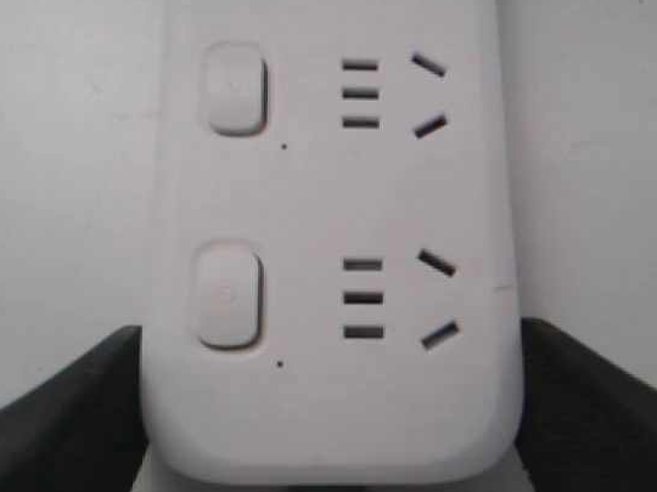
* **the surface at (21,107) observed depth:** 14 centimeters.
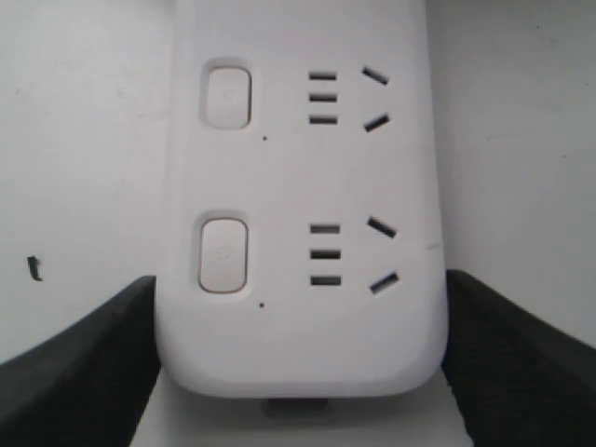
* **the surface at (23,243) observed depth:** 13 centimeters.
